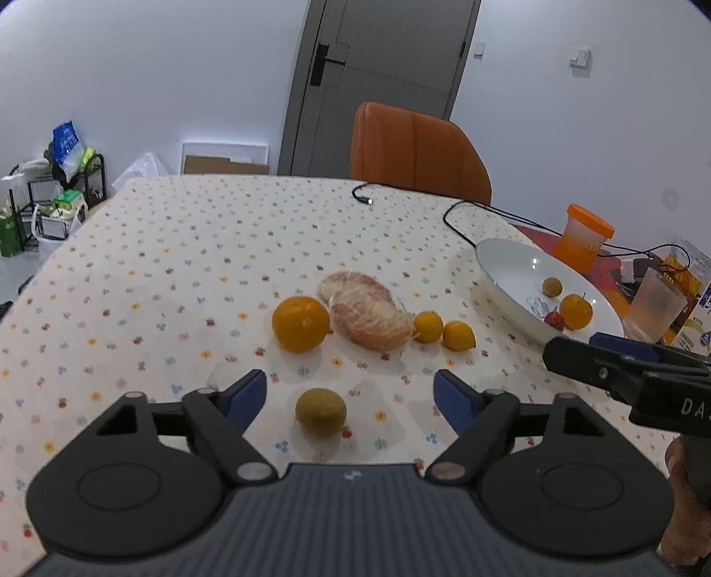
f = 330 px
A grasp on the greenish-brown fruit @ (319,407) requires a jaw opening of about 2.7 cm.
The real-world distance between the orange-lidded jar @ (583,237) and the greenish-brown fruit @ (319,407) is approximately 54.5 cm.
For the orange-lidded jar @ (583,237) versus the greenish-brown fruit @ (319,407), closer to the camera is the greenish-brown fruit.
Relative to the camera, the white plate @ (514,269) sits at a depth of 39.0 cm.
